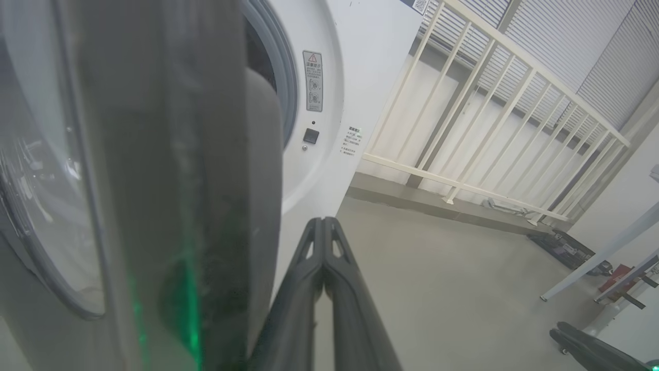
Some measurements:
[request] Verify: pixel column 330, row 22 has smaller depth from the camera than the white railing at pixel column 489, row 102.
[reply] yes
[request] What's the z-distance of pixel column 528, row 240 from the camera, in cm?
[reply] 169.8
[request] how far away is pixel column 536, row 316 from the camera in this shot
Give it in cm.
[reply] 98.0
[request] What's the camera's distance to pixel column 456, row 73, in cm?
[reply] 124.2
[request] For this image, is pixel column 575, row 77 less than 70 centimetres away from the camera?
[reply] no
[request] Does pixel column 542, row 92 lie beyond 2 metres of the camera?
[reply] no
